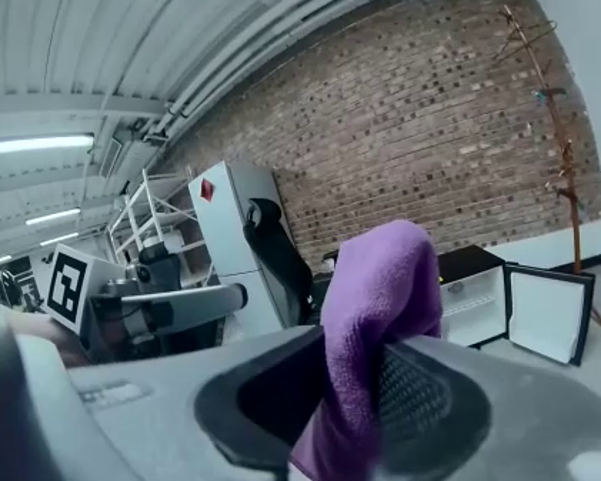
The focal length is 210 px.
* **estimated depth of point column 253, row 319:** 1.83 m
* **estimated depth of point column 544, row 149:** 0.76 m
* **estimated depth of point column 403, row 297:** 0.09 m
